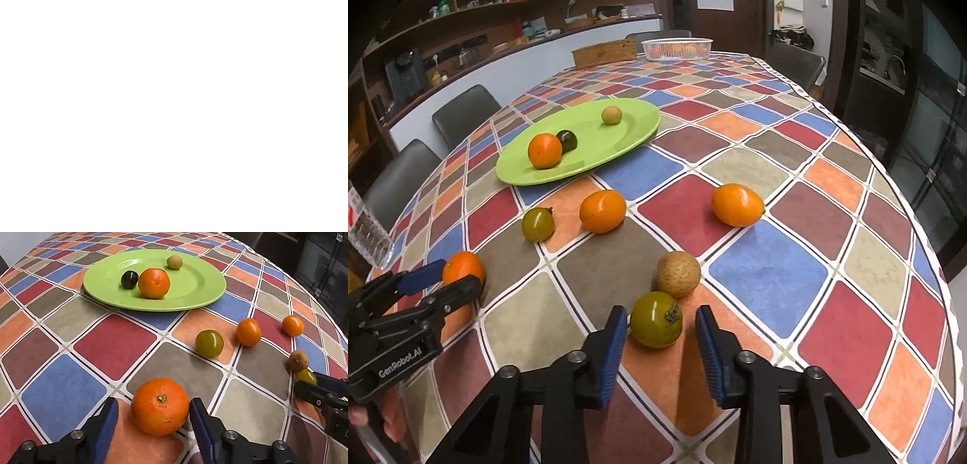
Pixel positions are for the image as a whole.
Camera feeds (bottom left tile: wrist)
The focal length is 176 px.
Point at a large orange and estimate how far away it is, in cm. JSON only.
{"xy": [160, 410], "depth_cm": 10.4}
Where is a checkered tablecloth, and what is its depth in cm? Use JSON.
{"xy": [56, 391], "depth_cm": 14.0}
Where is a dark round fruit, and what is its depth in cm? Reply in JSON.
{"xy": [129, 279], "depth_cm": 22.4}
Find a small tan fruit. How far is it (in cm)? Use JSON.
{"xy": [174, 262], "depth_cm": 27.0}
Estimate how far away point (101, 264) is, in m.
0.27
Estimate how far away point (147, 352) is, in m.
0.17
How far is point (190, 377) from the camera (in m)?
0.15
